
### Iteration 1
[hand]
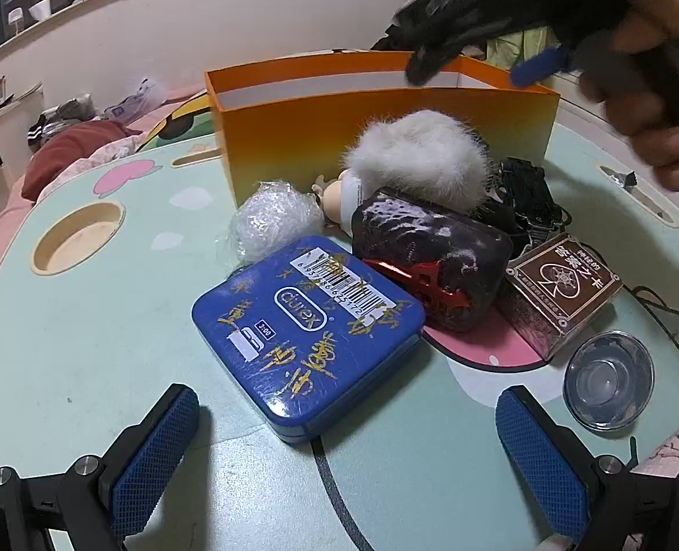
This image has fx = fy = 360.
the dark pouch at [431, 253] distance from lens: 11.7 centimetres
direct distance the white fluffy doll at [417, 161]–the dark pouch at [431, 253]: 3.5 centimetres
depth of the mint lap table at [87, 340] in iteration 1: 13.1 centimetres

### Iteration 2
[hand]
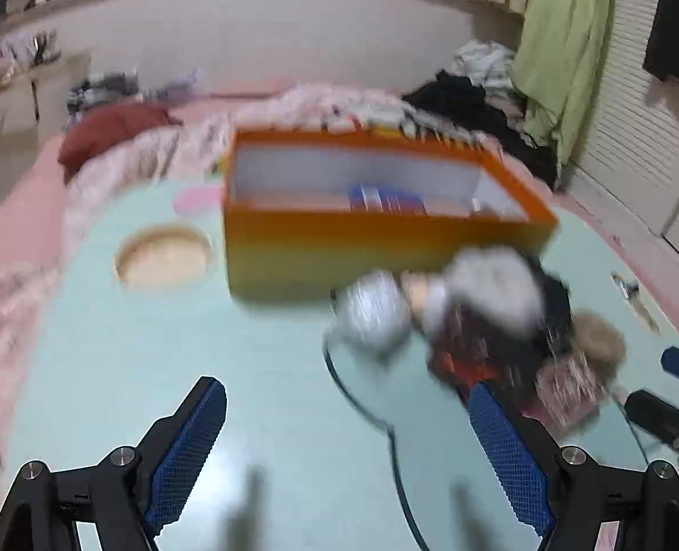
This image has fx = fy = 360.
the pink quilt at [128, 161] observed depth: 53.3 centimetres
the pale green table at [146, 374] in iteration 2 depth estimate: 16.5 centimetres

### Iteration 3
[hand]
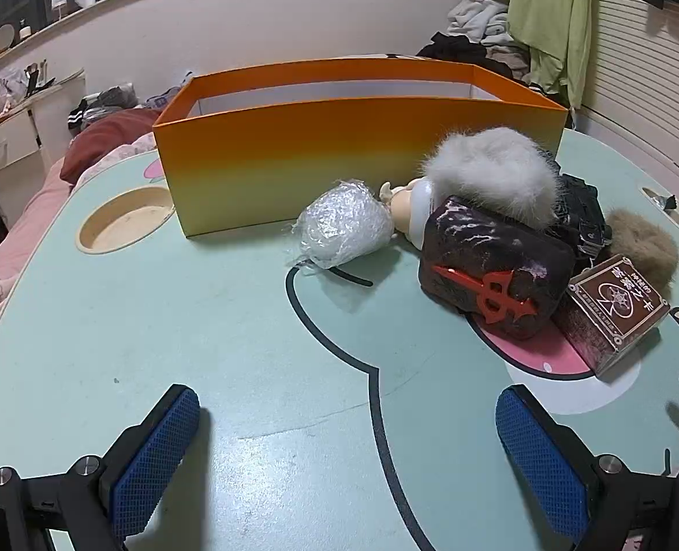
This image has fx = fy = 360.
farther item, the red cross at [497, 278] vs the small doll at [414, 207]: the small doll
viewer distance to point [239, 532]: 8.1 centimetres

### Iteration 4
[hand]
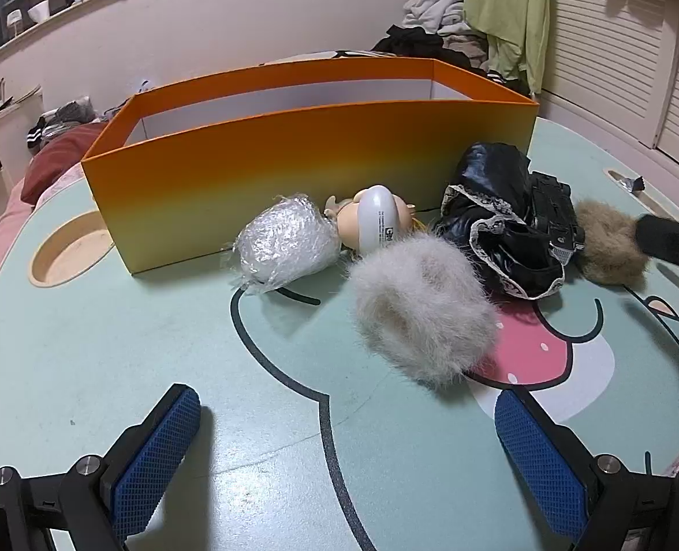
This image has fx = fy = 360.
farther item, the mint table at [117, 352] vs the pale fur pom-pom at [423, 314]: the mint table
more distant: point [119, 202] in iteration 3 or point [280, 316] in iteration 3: point [119, 202] in iteration 3
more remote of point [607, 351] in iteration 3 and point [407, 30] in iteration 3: point [407, 30] in iteration 3
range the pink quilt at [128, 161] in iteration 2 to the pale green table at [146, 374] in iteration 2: 52.5 centimetres
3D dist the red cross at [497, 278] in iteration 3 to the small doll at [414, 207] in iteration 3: 5.2 centimetres
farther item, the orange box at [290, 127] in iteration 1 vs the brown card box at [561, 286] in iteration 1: the orange box
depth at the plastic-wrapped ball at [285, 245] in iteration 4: 13.5 centimetres
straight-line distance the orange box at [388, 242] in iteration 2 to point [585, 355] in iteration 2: 15.8 centimetres
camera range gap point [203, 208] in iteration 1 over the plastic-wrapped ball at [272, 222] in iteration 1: 6.1 centimetres
